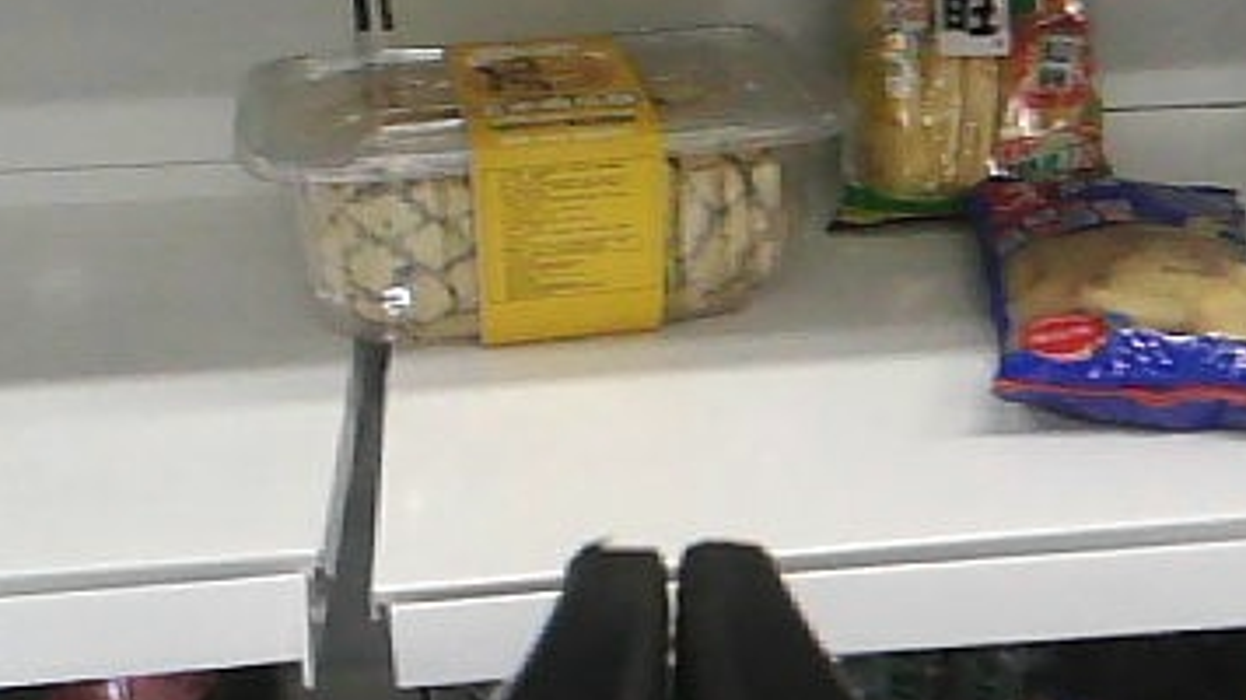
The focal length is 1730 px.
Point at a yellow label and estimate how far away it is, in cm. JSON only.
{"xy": [572, 162], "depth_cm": 63.5}
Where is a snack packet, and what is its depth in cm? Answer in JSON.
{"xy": [1139, 309], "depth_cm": 61.1}
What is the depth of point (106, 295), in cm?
73.9
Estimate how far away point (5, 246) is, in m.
0.788
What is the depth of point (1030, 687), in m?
0.764
